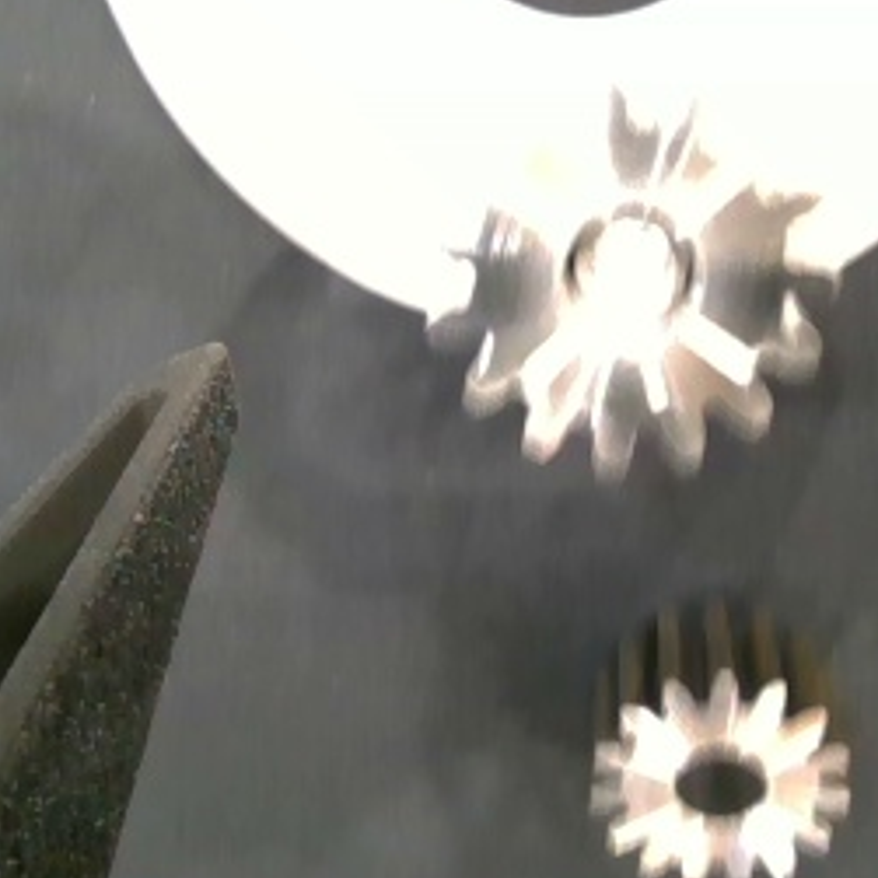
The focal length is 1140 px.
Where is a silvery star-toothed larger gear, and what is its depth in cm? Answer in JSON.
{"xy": [627, 285], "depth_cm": 16.0}
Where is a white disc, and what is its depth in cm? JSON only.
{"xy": [369, 85], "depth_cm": 16.3}
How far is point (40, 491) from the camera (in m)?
0.10
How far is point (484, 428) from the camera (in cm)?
18.7
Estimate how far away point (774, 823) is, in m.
0.18
